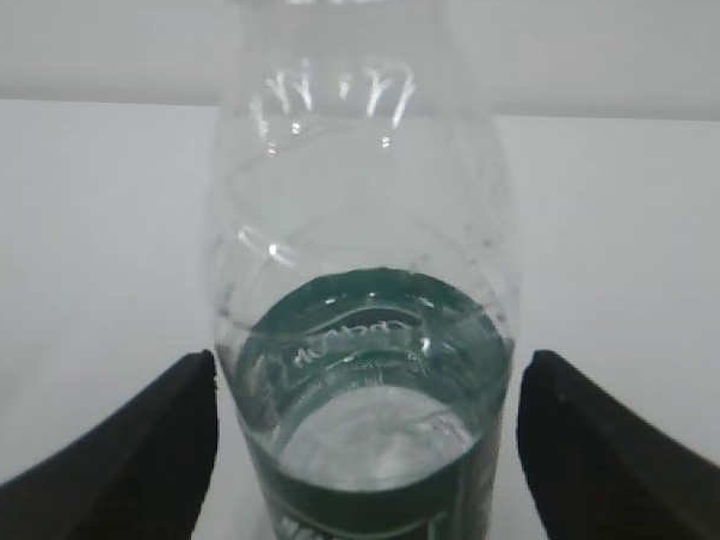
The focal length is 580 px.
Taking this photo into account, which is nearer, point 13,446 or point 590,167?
point 13,446

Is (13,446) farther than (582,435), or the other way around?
(13,446)

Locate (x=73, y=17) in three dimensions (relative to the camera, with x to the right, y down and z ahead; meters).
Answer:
(-0.194, -0.172, 0.399)

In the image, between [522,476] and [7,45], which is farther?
[7,45]

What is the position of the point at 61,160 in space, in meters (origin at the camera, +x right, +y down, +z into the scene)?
(-0.184, -0.067, 0.365)

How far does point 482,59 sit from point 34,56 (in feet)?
1.045

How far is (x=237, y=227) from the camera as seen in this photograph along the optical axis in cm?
30.0

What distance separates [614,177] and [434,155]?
0.334ft

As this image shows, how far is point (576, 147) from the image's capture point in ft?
1.152

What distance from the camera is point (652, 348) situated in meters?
0.224

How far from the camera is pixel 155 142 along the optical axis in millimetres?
379

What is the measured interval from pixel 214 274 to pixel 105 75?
9.55 inches

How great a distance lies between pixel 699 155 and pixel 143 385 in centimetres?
31.8

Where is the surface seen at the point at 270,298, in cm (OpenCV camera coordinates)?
(-3.9, 1.2, 25.7)

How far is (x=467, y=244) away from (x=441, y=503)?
184 mm

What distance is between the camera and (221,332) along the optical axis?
9.49 inches

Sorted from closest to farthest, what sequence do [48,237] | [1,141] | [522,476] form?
[522,476], [48,237], [1,141]

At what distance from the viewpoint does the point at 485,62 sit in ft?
1.272

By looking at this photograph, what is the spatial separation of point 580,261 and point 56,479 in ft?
0.781

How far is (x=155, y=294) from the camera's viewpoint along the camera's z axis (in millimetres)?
262

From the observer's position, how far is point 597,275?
25.8 cm

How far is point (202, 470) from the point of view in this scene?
0.112 meters

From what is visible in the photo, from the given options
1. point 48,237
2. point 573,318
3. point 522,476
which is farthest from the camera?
point 48,237
